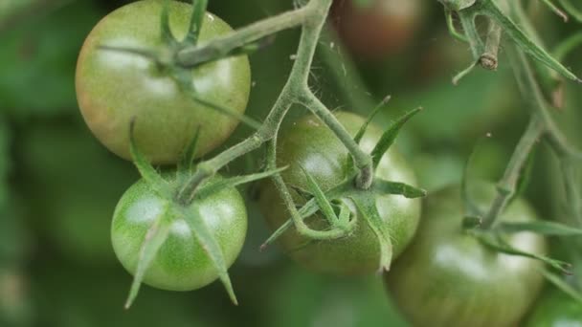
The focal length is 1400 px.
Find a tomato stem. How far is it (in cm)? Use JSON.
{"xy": [247, 34], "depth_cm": 37.2}
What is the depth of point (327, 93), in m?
0.498
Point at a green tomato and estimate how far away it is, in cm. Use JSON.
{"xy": [327, 175], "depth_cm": 42.4}
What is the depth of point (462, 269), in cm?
46.9
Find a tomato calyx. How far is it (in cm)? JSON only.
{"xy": [181, 211], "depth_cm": 39.4}
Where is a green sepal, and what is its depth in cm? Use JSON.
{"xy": [149, 250], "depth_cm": 38.4}
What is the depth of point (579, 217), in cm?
48.7
